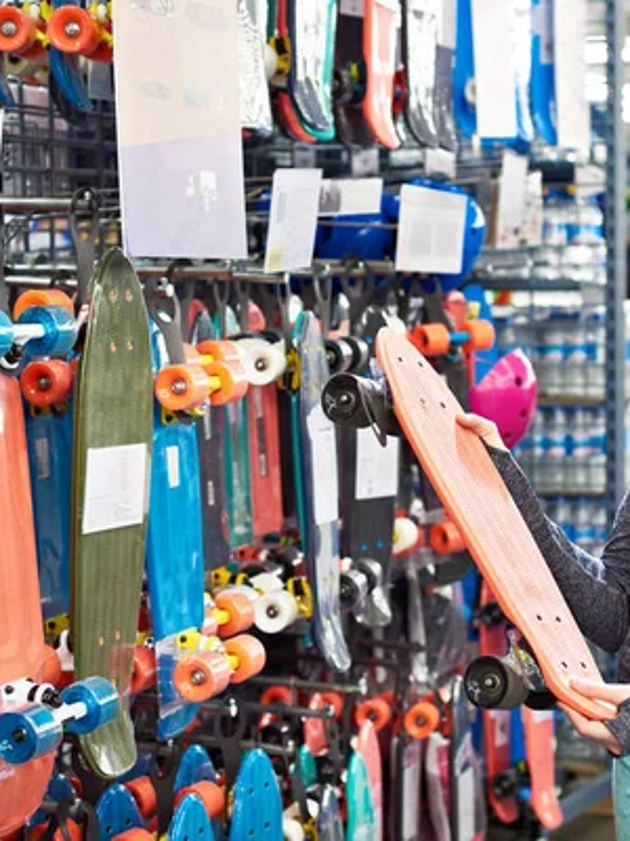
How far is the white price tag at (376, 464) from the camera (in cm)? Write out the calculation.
Edge pixels: (371, 428), (370, 499)
True span: about 12.9 cm
Span in the image = sqrt((371 - 370)^2 + (499 - 428)^2) = 71 px
Focal length: about 1610 px
Depth = focal length * true span / span in the image = 1610 * 12.9 / 71 = 292.5 cm
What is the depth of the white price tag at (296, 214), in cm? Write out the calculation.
Edge pixels: (298, 168), (286, 273)
True span: about 17.1 cm
Span in the image = sqrt((298 - 286)^2 + (273 - 168)^2) = 106 px
Depth = focal length * true span / span in the image = 1610 * 17.1 / 106 = 259.7 cm
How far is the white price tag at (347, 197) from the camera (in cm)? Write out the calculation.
Edge pixels: (320, 196), (382, 196)
True span: about 11.4 cm
Span in the image = 382 - 320 = 62 px
Depth = focal length * true span / span in the image = 1610 * 11.4 / 62 = 296.0 cm
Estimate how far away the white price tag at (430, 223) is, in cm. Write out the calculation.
Edge pixels: (430, 187), (430, 274)
True span: about 16.5 cm
Span in the image = 274 - 187 = 87 px
Depth = focal length * true span / span in the image = 1610 * 16.5 / 87 = 305.3 cm
